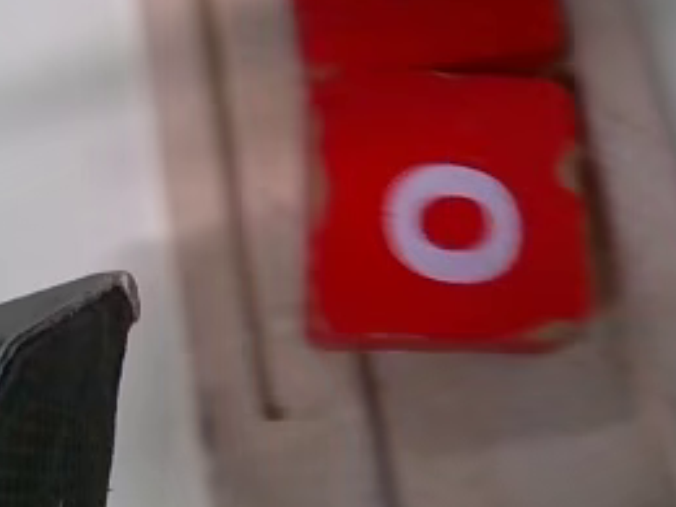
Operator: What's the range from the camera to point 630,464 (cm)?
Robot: 12.4 cm
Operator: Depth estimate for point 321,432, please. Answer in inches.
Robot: 5.0 in
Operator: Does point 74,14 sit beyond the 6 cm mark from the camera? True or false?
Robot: true
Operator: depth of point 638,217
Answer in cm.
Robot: 13.2 cm
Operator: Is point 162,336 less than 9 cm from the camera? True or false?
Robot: false
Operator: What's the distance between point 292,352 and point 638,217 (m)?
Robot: 0.048 m
